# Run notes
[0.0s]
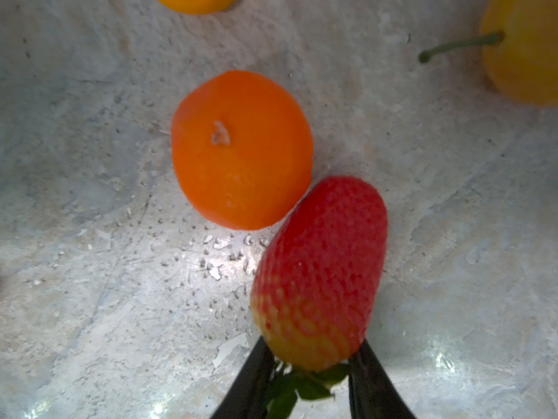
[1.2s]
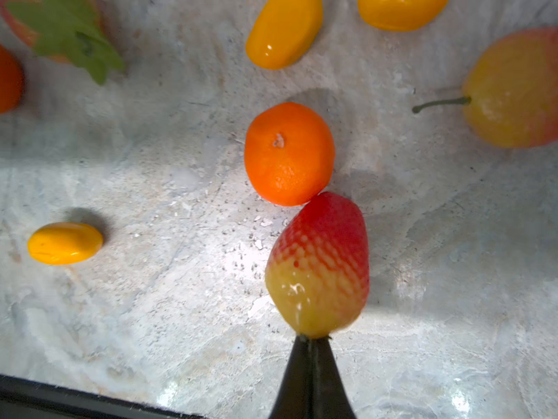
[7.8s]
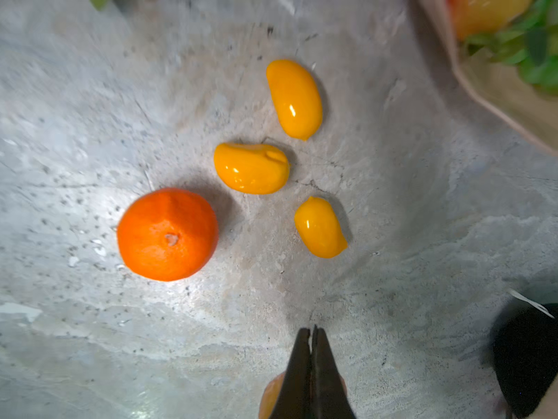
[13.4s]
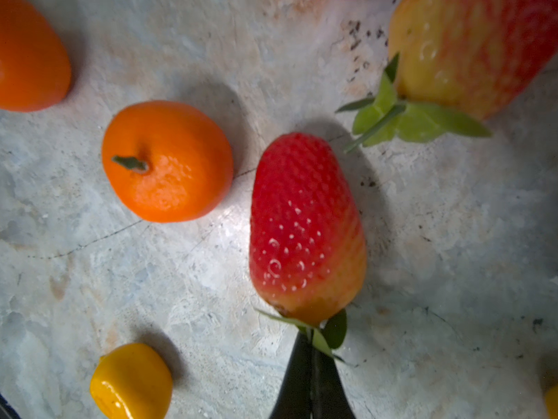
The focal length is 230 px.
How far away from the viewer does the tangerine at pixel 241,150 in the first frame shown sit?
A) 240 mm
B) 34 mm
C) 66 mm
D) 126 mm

C

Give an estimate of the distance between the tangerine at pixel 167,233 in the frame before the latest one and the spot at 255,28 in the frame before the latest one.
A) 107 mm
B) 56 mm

A

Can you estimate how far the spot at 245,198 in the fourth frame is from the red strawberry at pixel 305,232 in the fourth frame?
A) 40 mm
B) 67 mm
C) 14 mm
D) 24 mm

A

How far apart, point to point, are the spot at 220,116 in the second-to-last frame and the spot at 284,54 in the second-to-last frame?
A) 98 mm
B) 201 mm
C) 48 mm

C

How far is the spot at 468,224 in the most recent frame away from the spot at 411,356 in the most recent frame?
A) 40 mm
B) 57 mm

B

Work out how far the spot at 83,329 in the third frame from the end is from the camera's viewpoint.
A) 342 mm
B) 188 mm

B

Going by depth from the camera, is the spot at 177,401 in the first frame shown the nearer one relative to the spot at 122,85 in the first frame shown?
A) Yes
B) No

B

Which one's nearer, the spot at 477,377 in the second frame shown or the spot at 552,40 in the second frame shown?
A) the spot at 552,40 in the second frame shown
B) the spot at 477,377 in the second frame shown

A

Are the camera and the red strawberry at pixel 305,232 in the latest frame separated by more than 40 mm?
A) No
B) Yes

B

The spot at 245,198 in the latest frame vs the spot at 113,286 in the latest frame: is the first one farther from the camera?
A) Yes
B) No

B

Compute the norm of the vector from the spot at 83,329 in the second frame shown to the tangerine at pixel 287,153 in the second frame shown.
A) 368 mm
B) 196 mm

B

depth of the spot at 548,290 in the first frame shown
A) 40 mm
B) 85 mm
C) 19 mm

B

